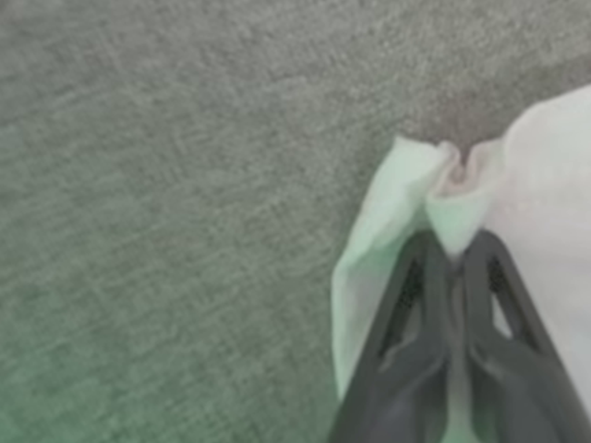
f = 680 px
Distance of point (107, 98) from the lens?
A) 2.2 inches B) 9.4 inches C) 4.5 inches D) 19.3 inches
C) 4.5 inches
Distance of point (19, 224) from the lens?
A) 2.2 inches B) 4.5 inches
B) 4.5 inches
Distance of point (87, 280) from the lens?
A) 2.3 inches B) 4.5 inches
B) 4.5 inches
Distance of point (355, 202) from the lens?
A) 4.5 inches B) 3.0 inches
A) 4.5 inches
Distance of point (556, 125) from the lens?
A) 1.6 inches B) 1.0 inches C) 2.6 inches D) 4.3 inches
D) 4.3 inches
Distance of point (274, 244) from the lens?
A) 4.5 inches B) 1.1 inches C) 8.9 inches D) 2.3 inches
A) 4.5 inches
